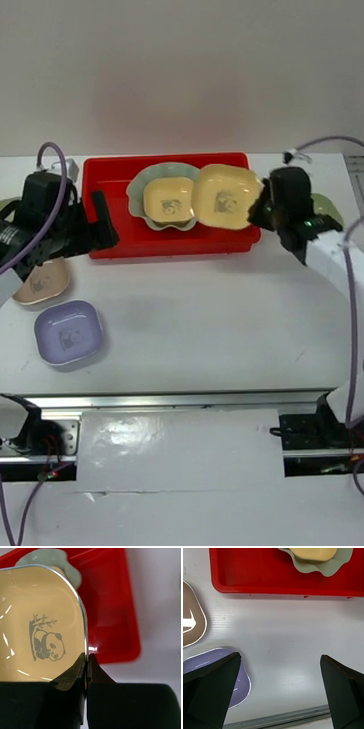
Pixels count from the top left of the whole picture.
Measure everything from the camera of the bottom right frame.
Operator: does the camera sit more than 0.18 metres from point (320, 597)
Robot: Yes.
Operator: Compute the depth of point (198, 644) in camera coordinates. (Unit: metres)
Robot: Approximately 0.355 metres.
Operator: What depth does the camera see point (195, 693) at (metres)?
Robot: It's about 0.081 metres away.
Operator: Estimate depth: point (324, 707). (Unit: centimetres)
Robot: I'd estimate 45.6 centimetres.
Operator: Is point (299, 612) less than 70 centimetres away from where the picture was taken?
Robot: Yes.
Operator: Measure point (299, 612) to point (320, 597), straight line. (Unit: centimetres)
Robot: roughly 8.0 centimetres
